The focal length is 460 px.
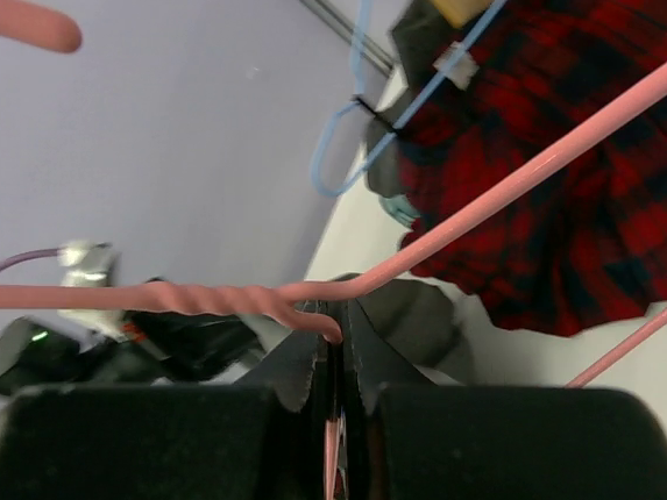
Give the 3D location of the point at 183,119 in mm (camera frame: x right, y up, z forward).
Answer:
(-264, 230, 802)

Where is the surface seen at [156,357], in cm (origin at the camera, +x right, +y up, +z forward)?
(-15.3, -9.3, 39.4)

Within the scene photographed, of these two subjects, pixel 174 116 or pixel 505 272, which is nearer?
pixel 505 272

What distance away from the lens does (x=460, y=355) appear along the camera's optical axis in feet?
2.132

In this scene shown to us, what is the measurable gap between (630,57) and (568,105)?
64mm

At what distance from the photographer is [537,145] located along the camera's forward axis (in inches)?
17.18

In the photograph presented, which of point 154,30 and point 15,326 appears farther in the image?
point 154,30

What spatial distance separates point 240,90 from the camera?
0.851m

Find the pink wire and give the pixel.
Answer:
[476, 208]

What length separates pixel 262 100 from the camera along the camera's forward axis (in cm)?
88.2

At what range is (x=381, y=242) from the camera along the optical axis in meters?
0.844

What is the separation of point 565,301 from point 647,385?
4.65 inches

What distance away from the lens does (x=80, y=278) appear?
1.180ft

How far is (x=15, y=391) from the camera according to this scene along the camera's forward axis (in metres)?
0.371

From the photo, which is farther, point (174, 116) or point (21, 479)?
point (174, 116)

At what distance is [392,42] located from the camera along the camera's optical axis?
431 millimetres

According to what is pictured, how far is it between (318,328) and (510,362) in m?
0.551

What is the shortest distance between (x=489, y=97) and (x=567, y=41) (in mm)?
84
